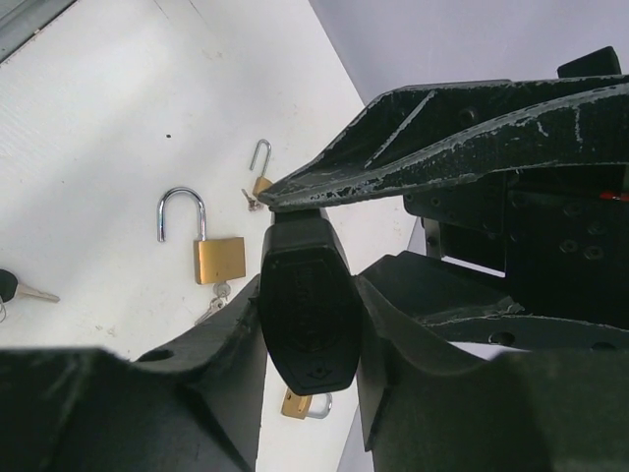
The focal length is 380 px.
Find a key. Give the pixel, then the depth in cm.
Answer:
(310, 330), 11.7 cm

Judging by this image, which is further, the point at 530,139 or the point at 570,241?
the point at 570,241

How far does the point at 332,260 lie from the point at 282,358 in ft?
0.123

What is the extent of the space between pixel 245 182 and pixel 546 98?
1.359 ft

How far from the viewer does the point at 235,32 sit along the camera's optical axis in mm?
483

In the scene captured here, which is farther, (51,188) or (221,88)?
(221,88)

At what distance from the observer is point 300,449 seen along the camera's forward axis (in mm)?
594

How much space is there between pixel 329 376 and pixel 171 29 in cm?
43.0

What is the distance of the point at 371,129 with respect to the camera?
0.157 metres

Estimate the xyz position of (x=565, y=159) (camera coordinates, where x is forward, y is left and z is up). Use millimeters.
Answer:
(112, -74, 23)

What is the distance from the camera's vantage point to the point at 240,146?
1.616 feet

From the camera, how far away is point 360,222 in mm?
722

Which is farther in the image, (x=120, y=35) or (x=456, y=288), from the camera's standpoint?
(x=120, y=35)

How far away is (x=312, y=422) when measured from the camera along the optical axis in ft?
2.020

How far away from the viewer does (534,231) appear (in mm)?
146

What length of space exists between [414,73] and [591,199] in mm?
680

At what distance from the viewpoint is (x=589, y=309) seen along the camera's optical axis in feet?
0.459

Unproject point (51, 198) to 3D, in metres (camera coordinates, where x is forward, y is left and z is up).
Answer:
(0.328, 0.229, 0.035)
